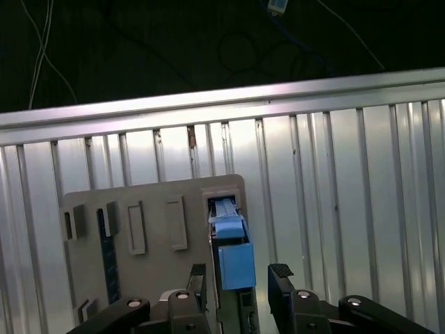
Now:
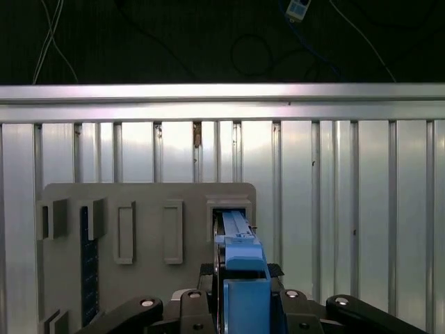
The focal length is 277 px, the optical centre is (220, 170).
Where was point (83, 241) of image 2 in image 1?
[102, 238]
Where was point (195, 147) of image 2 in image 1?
[191, 147]
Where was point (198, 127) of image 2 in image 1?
[192, 130]
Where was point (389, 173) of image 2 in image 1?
[361, 154]
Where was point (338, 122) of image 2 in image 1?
[312, 114]
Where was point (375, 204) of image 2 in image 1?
[351, 182]
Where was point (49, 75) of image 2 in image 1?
[45, 89]
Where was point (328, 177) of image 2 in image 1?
[308, 162]
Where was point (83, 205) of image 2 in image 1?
[98, 208]
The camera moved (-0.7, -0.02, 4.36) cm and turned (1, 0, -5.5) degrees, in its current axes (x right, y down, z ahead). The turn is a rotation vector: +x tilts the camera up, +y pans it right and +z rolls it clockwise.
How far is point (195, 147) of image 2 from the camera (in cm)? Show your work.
Same point in image 1: (191, 147)
Lens distortion: small
Without the rotation = (191, 147) rotated by (-1, 0, 5.5) degrees = (193, 149)
Parallax in x = 193 - 195 = -2 px, too small to triangulate
Estimated depth ≈ 28.2 cm
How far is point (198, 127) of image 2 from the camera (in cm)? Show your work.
Same point in image 1: (192, 130)
Lens distortion: small
Without the rotation = (192, 130) rotated by (-1, 0, 5.5) degrees = (196, 132)
Parallax in y = 132 - 127 = 5 px, too small to triangulate
Estimated depth ≈ 28.1 cm
